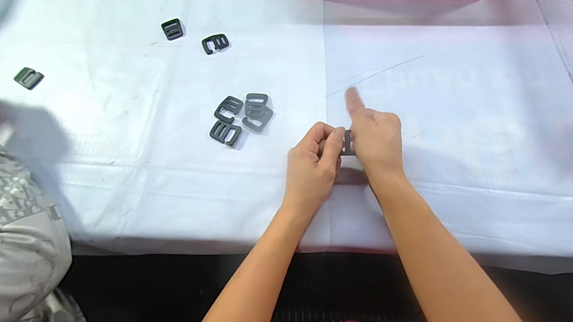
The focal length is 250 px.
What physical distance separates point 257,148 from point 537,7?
52.5cm

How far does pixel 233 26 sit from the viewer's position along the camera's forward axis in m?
0.442

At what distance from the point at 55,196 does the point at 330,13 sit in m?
0.514

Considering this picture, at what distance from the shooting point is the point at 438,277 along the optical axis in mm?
259

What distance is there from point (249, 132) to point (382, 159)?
0.631 feet

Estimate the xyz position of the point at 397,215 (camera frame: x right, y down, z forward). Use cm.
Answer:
(12.3, 6.0, 27.8)

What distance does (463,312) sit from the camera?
245mm

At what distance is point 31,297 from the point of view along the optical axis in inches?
11.17

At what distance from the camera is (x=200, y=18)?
45.1cm

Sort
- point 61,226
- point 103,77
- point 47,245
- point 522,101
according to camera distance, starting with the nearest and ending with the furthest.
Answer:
point 47,245
point 61,226
point 522,101
point 103,77

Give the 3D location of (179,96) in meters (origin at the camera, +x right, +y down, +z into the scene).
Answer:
(-0.171, -0.103, 0.401)

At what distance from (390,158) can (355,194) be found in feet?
0.257

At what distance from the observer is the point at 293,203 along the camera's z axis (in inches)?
11.24

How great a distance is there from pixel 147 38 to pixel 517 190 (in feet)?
2.007

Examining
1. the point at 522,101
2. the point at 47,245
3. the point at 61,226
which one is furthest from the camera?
the point at 522,101

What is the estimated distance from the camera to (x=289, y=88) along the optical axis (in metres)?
0.399

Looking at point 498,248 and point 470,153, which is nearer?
point 498,248

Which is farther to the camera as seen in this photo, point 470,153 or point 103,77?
point 103,77

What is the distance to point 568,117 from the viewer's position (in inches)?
14.13

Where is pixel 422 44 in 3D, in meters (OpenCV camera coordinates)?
(0.225, -0.193, 0.416)

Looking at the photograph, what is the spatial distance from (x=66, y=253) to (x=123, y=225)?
0.078 meters

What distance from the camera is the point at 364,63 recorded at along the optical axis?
0.408 meters
